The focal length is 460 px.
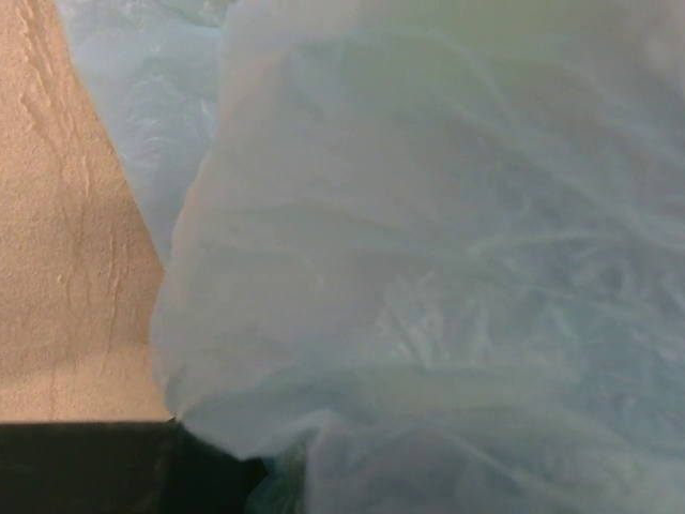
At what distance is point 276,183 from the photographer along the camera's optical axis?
0.429 ft

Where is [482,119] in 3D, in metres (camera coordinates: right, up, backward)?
(0.042, 0.041, -0.140)

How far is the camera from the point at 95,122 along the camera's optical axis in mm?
118

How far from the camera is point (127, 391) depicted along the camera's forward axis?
0.154 meters

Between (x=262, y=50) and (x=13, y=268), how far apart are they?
0.300 ft

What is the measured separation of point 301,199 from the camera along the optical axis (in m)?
0.131

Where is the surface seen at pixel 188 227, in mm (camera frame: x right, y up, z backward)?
(-45, 9, -131)

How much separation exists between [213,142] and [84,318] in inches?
2.64

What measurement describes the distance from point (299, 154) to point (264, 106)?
0.016 meters

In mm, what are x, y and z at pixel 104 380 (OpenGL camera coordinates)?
(-80, -41, -149)

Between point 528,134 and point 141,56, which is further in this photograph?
point 528,134

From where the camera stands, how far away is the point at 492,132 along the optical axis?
141 millimetres

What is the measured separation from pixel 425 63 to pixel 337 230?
5.5 centimetres

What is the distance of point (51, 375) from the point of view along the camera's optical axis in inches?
5.46

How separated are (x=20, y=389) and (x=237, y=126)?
104mm

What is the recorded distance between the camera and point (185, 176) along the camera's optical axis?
0.432ft

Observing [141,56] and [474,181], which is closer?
[141,56]

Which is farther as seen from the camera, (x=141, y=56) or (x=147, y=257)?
(x=147, y=257)

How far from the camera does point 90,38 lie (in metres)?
0.110

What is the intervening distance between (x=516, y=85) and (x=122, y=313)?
0.463ft

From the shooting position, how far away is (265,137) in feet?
0.427
